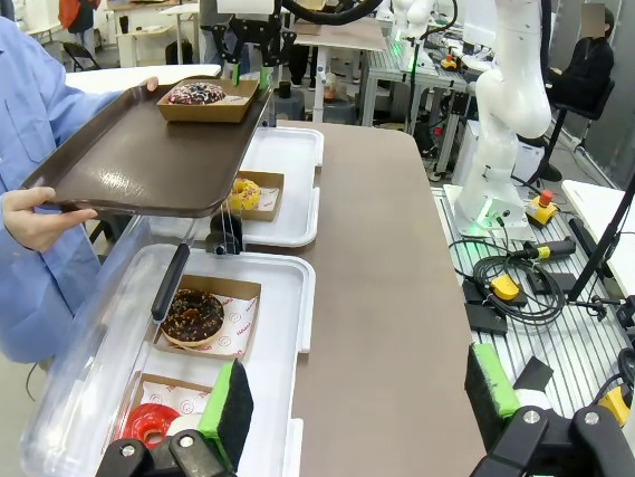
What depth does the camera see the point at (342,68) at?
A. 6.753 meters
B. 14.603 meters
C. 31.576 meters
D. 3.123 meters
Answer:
D
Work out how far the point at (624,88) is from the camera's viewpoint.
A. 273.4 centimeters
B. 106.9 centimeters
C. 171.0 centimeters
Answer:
A
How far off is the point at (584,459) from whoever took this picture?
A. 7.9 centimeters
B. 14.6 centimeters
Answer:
A
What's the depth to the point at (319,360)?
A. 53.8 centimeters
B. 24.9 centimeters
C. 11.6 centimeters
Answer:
A
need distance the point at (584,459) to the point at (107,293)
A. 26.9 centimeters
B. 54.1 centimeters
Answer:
B
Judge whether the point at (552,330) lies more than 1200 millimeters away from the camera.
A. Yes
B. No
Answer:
B
